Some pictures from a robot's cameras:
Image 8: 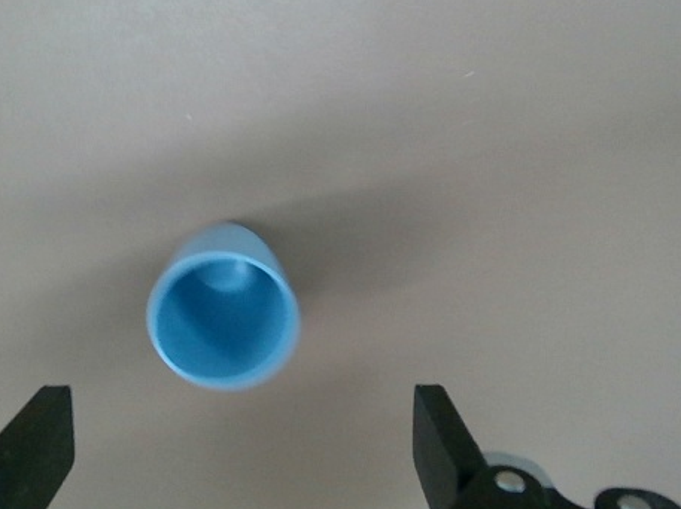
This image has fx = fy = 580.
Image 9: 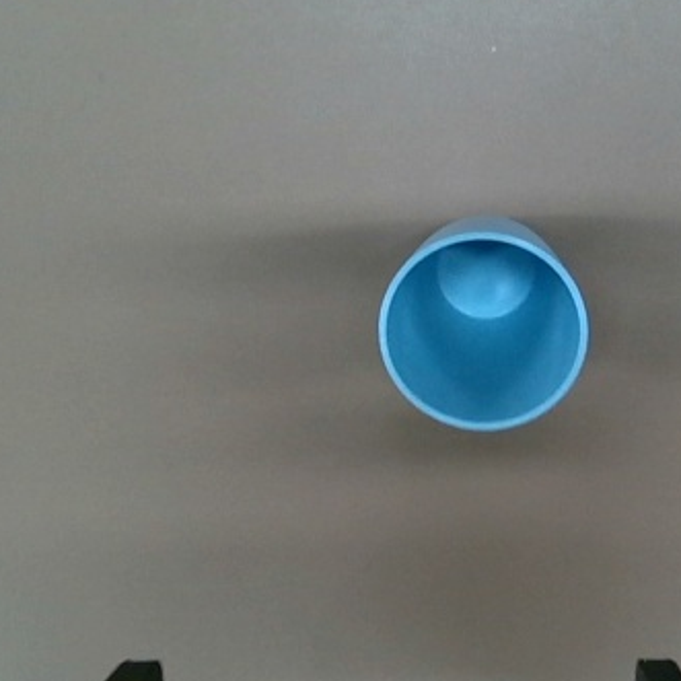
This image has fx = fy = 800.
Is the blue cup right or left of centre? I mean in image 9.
Right

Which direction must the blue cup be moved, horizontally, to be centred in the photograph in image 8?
Right

